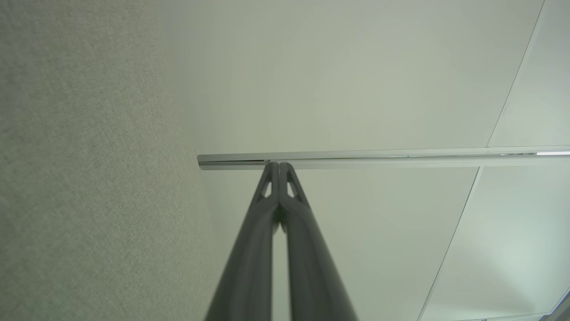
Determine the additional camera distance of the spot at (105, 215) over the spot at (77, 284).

approx. 31 mm

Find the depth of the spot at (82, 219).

approx. 164 mm

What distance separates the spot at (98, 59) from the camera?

approx. 187 mm

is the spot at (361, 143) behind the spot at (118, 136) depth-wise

yes

